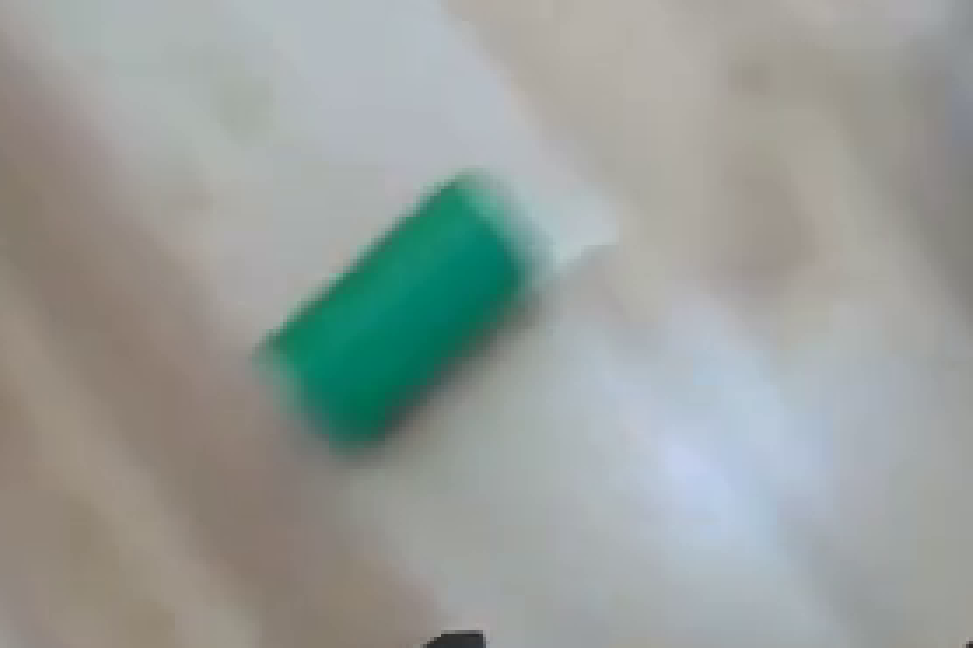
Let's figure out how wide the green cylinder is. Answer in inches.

The width across the green cylinder works out to 1.3 inches.

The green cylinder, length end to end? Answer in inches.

At its longest, the green cylinder measures roughly 2.5 inches.

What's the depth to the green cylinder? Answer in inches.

In this image, the depth of the green cylinder is roughly 9.7 inches.

